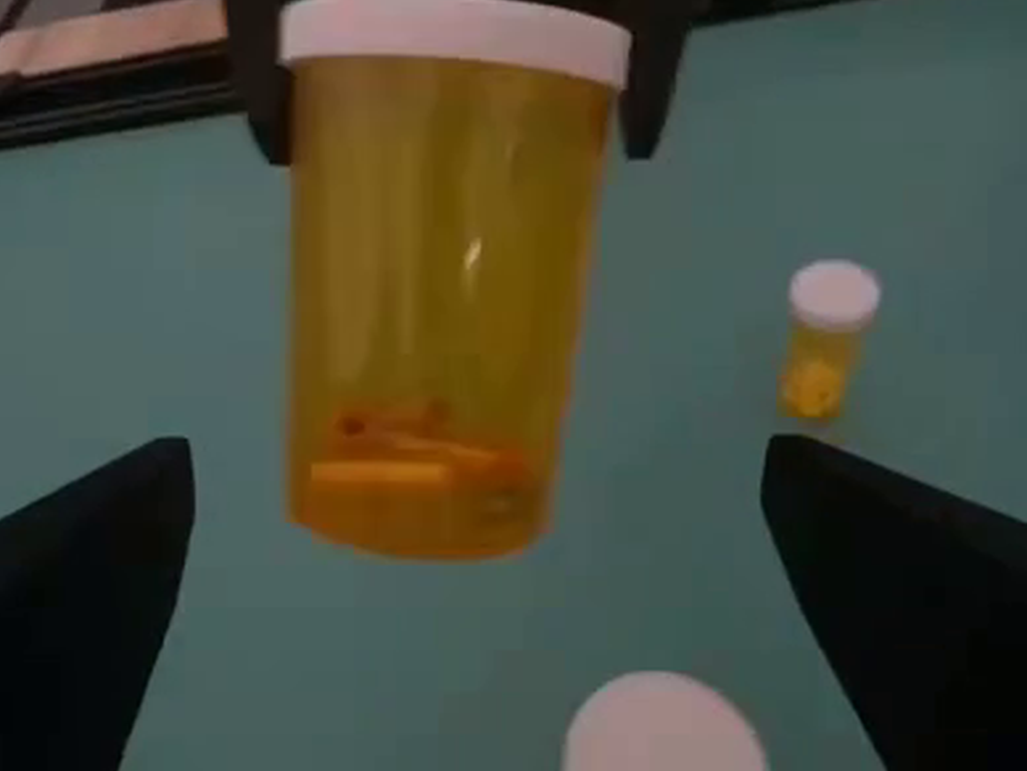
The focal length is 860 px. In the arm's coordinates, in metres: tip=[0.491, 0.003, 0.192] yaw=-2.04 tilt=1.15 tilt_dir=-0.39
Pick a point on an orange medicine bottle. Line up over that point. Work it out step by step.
Orange medicine bottle: at (444, 281)
Where the gripper would land: (482, 478)
Error right in the image ~ -0.001 m
Error up in the image ~ 0.011 m
Image right, in the arm's axes = (cos(yaw), sin(yaw)) = (cos(-2.04), sin(-2.04)) = (-0.452, -0.892)
Image up, in the arm's axes = (-sin(yaw), cos(yaw)) = (0.892, -0.452)
Move = error right * image right + error up * image up = -0.001 * (-0.452, -0.892) + 0.011 * (0.892, -0.452) = (0.010, -0.004) m
New position = tip + move = (0.491, 0.003) + (0.010, -0.004) = (0.501, -0.001) m
Distance to move = sqrt(0.010**2 + (-0.004)**2) = 0.011 m
Lined up before moving (within 0.02 m)? 0.011 < 0.02, so yes
